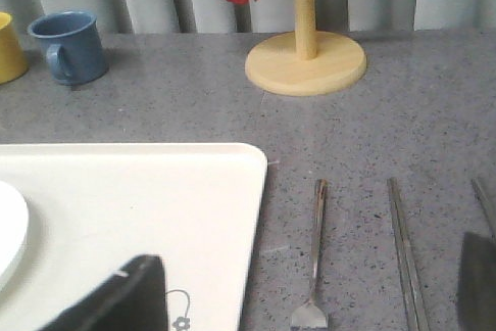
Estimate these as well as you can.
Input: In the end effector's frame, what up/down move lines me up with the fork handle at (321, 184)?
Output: 11.3 centimeters down.
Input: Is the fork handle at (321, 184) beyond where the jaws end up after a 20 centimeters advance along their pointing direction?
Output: Yep.
